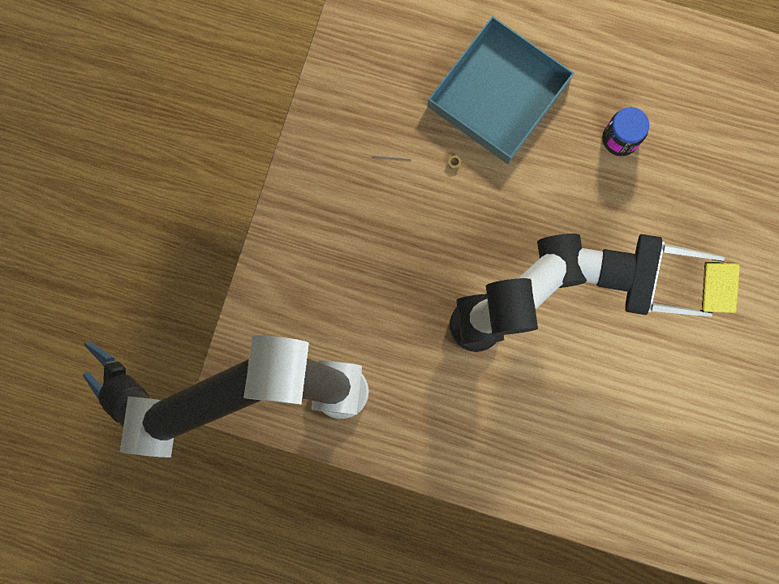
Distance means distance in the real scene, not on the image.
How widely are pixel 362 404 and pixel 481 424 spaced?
0.243 meters

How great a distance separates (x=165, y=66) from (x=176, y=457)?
116.8 cm

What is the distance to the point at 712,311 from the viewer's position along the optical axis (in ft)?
5.903

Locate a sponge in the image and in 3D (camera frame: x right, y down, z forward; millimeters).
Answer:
[720,287], at (602, -8, 1789)

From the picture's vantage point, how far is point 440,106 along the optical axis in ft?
6.588

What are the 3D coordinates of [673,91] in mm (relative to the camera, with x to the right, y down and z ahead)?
(593, -420, 2061)

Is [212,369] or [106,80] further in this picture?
[106,80]

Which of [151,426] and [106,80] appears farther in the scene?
[106,80]

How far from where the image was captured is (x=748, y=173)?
2035mm

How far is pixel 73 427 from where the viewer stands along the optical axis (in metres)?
2.818

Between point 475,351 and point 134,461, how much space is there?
50.26 inches

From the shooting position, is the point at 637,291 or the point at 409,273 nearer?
the point at 637,291

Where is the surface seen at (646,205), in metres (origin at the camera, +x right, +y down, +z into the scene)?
(0.528, -0.178, 2.026)

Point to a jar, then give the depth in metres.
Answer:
[626,131], 1.948 metres

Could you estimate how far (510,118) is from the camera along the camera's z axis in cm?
205.0

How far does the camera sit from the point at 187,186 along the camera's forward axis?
2.917 m

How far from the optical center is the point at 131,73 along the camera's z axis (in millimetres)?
2967

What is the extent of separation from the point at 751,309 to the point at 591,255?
422mm

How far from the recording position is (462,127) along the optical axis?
2023mm
